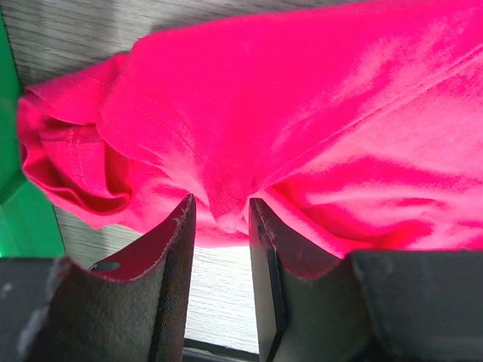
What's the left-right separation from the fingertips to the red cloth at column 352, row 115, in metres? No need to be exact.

right by 0.05 metres

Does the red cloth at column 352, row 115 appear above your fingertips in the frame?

yes

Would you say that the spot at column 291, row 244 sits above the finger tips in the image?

no

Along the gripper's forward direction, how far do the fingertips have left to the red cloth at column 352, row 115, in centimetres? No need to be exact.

around 2 centimetres

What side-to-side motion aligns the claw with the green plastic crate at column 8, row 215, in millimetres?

left by 109 millimetres

